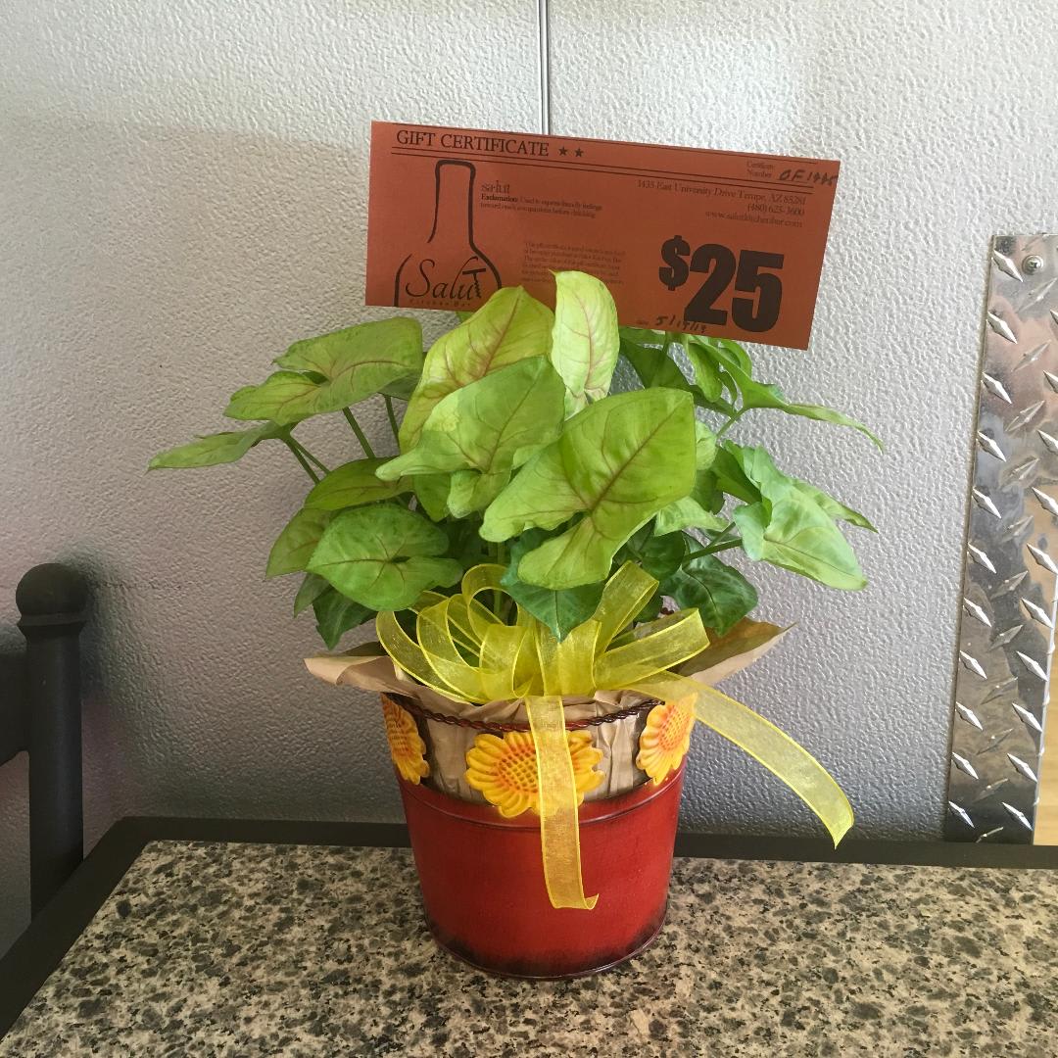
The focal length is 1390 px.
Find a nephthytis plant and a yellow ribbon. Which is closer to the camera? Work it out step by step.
Nephthytis plant: pixel (537, 467), depth ≈ 52.7 cm
Yellow ribbon: pixel (587, 669), depth ≈ 58.7 cm
Compare the depths: 52.7 < 58.7
Closer: nephthytis plant
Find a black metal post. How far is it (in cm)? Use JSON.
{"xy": [53, 722], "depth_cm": 75.0}
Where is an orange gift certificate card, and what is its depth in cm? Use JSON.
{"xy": [601, 226], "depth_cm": 62.0}
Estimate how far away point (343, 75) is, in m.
0.71
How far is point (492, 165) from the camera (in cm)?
61.3
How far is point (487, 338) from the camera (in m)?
0.57
